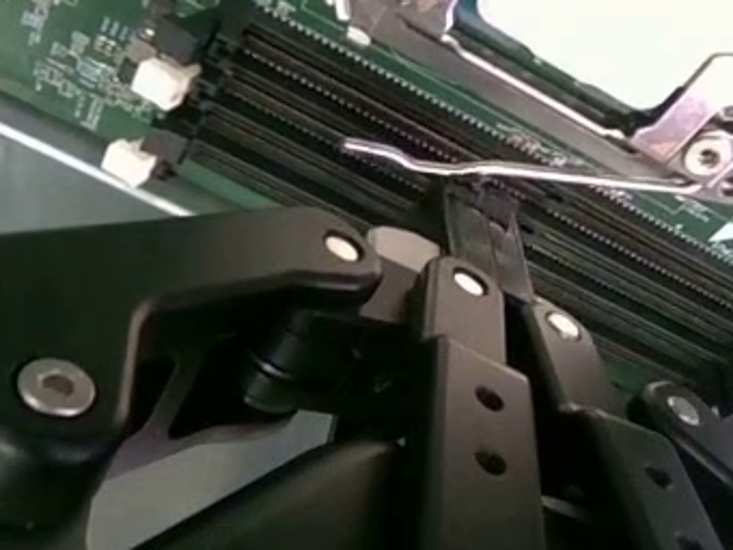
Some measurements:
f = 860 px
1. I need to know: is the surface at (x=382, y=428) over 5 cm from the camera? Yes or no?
Yes.
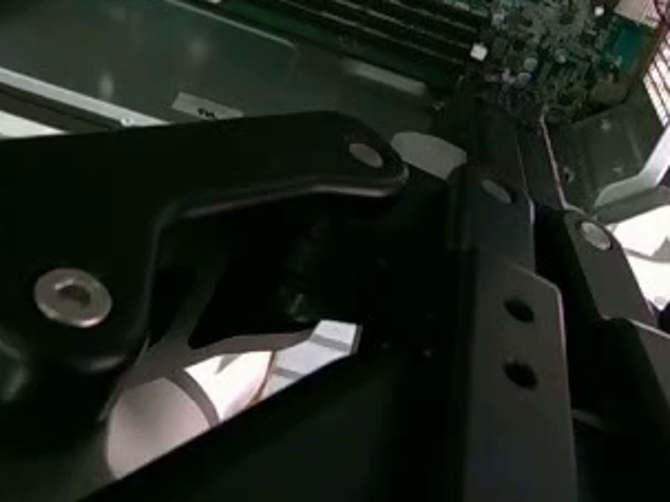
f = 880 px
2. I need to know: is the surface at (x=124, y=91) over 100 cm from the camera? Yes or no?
No.
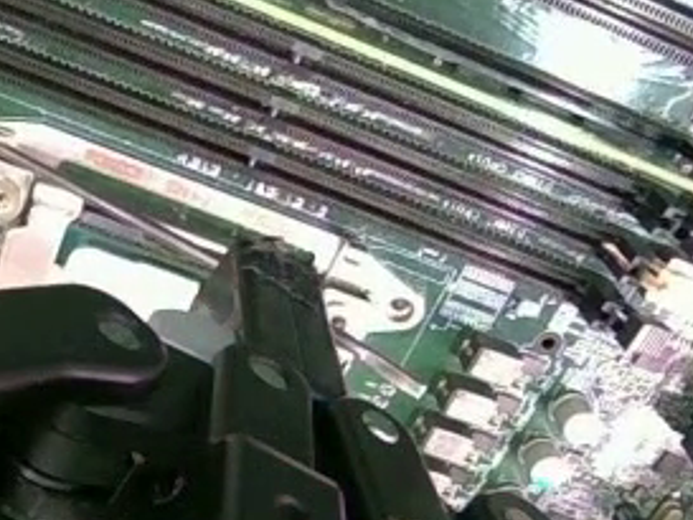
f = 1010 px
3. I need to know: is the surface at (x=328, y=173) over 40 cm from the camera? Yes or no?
No.
